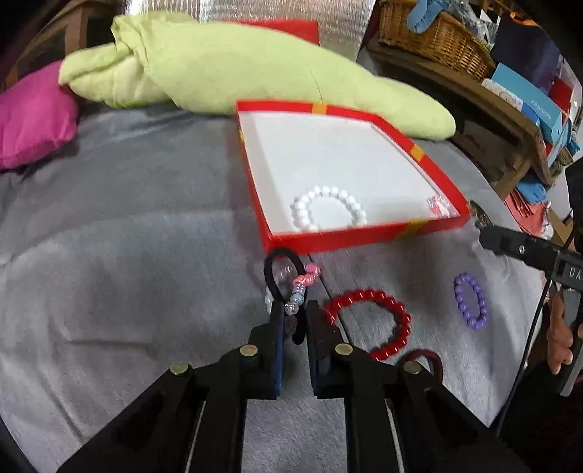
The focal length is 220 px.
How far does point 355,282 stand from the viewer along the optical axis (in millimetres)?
162

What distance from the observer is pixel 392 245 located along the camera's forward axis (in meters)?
0.19

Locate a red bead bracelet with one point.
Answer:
(372, 324)

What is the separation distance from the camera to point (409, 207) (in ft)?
0.74

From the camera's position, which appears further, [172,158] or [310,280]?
[172,158]

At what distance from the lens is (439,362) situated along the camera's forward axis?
0.422 ft

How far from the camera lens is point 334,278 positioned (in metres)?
0.16

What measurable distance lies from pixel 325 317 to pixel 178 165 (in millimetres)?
219

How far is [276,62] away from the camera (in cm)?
24.8

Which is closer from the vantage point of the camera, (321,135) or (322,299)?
(322,299)

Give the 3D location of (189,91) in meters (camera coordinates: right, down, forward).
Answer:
(-0.146, -0.228, 0.236)

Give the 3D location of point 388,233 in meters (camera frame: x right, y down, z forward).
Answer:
(0.084, -0.014, 0.179)

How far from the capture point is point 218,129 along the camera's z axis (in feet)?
0.91

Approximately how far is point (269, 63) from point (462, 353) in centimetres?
42.6

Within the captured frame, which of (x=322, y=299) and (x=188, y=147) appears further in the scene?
(x=188, y=147)

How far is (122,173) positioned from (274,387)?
0.27m

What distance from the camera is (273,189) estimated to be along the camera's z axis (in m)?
0.20
